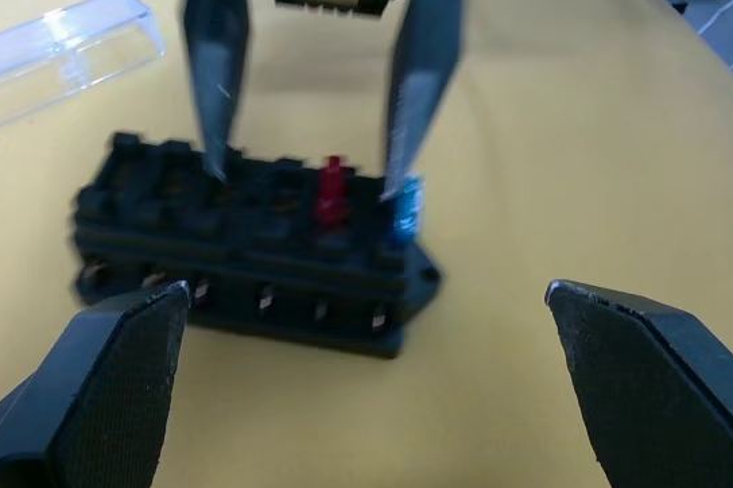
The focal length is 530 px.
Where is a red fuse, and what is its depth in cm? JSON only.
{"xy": [333, 188], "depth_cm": 14.1}
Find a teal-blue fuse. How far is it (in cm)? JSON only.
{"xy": [406, 210], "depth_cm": 14.0}
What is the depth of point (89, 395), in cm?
6.3
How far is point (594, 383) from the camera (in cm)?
8.7
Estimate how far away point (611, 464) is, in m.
0.079
